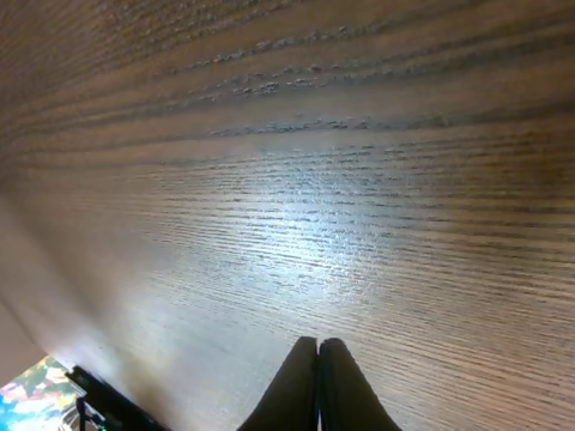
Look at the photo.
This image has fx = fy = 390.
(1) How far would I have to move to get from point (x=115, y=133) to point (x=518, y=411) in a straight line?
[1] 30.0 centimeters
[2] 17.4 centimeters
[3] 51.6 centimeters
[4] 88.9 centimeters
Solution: [2] 17.4 centimeters
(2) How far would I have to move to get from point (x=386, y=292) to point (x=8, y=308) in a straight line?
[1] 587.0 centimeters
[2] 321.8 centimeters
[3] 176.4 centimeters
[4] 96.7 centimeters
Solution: [4] 96.7 centimeters
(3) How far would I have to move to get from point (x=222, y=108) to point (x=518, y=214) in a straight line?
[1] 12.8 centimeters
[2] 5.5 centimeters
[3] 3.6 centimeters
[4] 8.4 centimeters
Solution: [4] 8.4 centimeters
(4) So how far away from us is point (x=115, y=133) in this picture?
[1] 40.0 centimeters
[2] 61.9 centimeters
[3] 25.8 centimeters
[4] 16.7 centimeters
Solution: [4] 16.7 centimeters
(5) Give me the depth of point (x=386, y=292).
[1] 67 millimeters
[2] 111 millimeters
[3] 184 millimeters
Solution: [2] 111 millimeters
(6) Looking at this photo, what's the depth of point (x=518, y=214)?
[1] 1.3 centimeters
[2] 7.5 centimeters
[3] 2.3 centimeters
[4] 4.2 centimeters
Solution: [2] 7.5 centimeters
